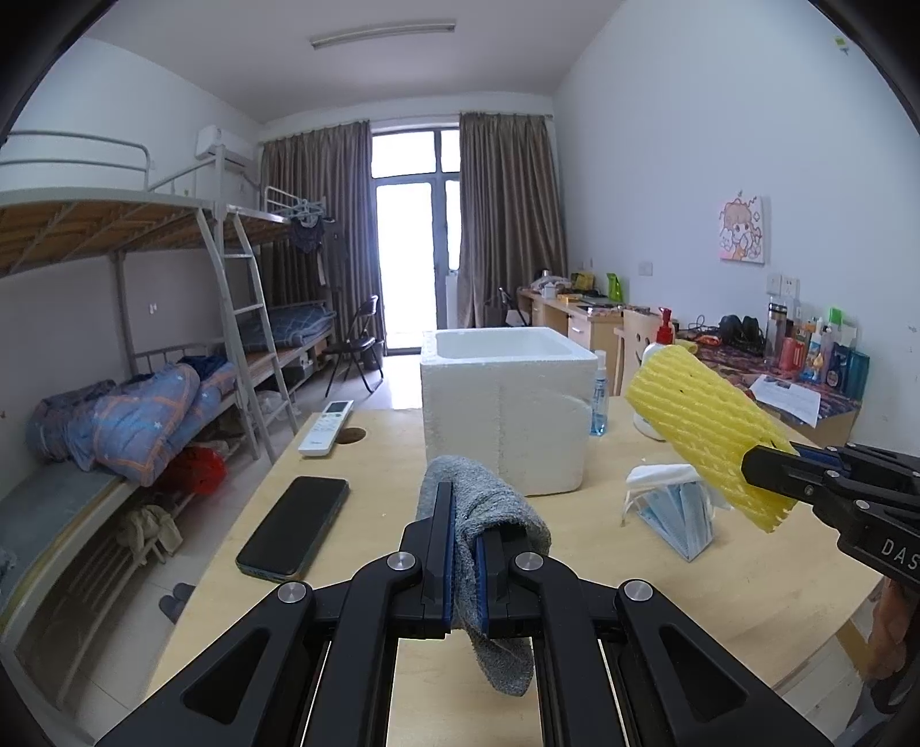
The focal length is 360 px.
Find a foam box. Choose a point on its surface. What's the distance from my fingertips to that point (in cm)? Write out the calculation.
Where the fingertips would meet: pixel (462, 492), depth ≈ 13.1 cm
Foam box: pixel (506, 395), depth ≈ 33.3 cm
Forward = object depth - fingertip depth = 33.3 - 13.1 = 20.2 cm
Right of the fingertips ≈ 4.1 cm
Down from the fingertips ≈ -3.9 cm
Straight-line distance = √(forward² + right² + down²) = √(20.2² + 4.1² + (-3.9)²) = 21.0 cm
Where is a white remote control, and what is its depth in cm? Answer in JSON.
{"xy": [317, 442], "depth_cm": 48.5}
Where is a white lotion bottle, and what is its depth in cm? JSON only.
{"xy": [666, 333], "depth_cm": 44.6}
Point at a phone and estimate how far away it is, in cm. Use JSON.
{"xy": [286, 543], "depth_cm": 29.7}
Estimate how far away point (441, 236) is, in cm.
350.1
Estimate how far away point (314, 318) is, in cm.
310.1
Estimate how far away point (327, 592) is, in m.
0.070
